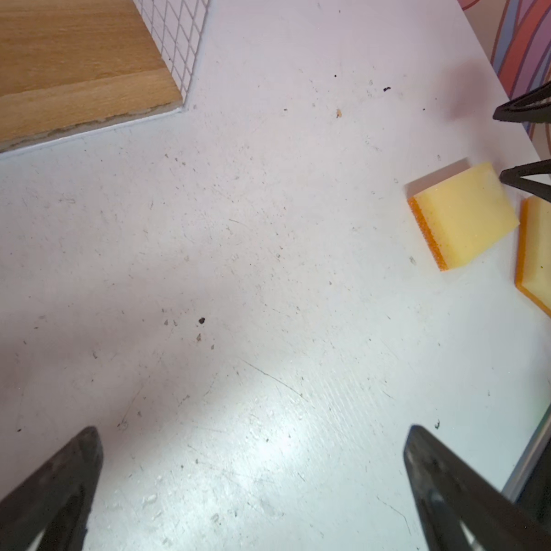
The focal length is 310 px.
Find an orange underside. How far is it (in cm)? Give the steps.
Location: (413, 203)
Edges: (410, 198), (444, 270)
Size in pixels = sqrt((444 - 410)^2 + (270 - 198)^2) = 80 px
Actual size ≈ 6.8 cm
Distance = focal length * actual size / size in pixels = 310 * 6.8 / 80 = 26.4 cm
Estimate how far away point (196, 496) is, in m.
0.16
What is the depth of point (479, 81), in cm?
39.0
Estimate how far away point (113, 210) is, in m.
0.18
